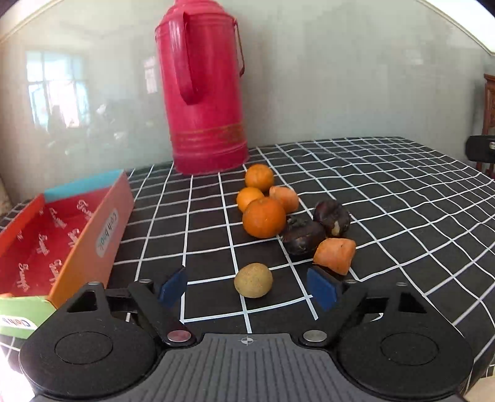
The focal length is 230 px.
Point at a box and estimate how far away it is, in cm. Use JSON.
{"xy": [62, 242], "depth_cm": 24.0}
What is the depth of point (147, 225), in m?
0.268
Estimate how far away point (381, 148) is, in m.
0.463
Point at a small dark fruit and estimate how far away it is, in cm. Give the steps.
Position in the image: (330, 214)
Edges: (317, 203), (345, 231)
Apparent size = √((345 − 317)² + (231 − 203)²) = 40 px
Real size ≈ 3.8 cm
Distance = focal length × real size ÷ apparent size = 230 × 3.8 ÷ 40 = 21.9 cm
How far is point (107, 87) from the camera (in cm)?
39.7
